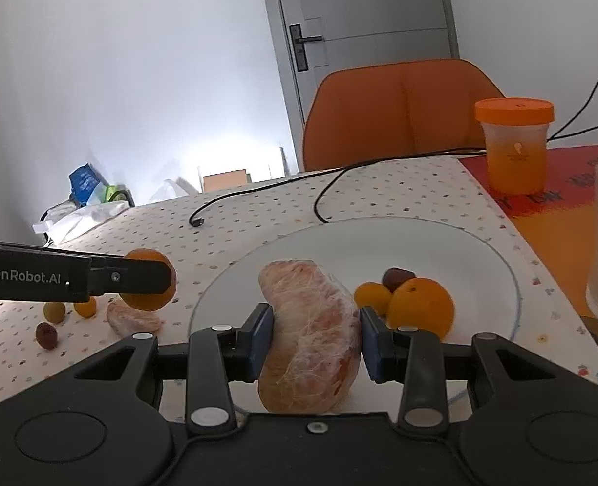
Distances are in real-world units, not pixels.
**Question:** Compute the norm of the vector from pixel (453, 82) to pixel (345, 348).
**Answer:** 76.1 centimeters

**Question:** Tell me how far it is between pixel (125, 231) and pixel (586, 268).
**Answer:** 59.0 centimeters

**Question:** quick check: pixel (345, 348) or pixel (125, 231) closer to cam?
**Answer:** Pixel (345, 348)

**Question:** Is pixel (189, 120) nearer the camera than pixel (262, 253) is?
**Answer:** No

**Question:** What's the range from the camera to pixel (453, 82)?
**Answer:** 69.2 centimeters

